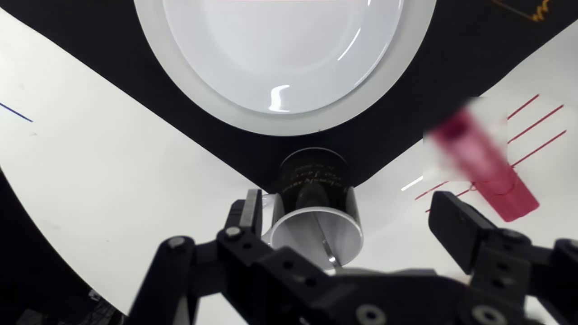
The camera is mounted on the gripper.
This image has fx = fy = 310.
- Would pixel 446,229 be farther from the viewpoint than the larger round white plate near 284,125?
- Nope
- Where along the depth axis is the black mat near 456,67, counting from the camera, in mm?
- 301 mm
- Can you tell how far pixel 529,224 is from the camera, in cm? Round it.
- 41 cm
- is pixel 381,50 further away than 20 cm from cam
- Yep
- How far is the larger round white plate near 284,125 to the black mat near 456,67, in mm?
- 176 mm
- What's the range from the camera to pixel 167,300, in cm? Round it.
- 8 cm
